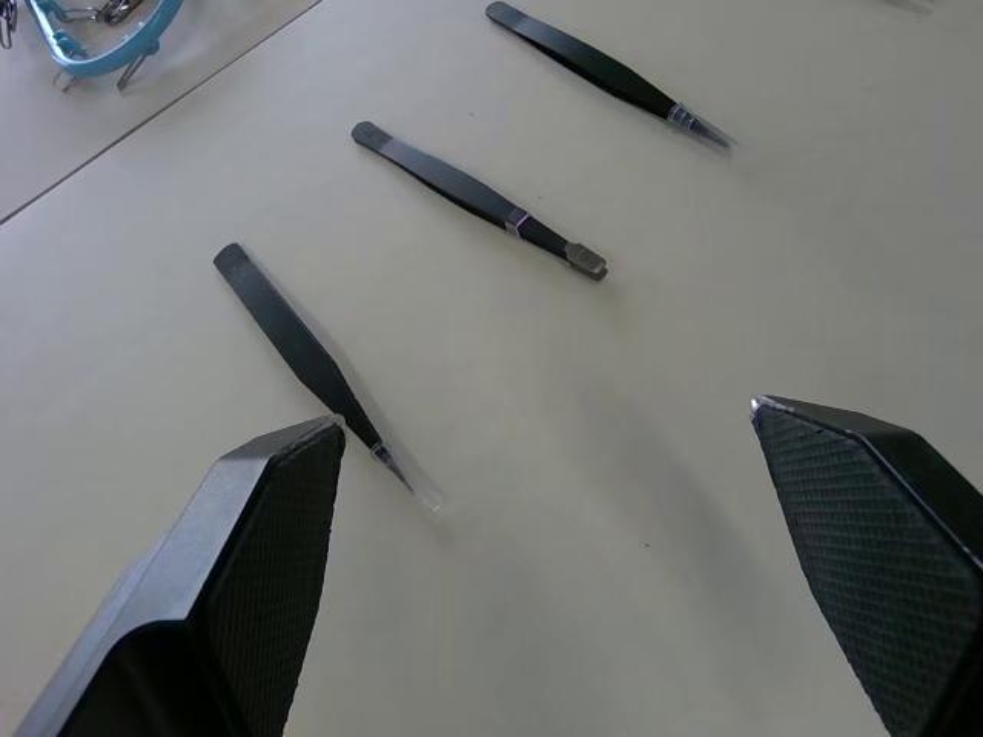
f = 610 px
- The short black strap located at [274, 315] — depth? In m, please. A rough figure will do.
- 0.20 m.
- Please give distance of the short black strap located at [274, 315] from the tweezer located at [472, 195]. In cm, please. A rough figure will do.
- 8 cm.
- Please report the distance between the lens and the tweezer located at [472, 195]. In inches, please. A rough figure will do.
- 8 in.
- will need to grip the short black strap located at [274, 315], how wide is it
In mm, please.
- 12 mm.
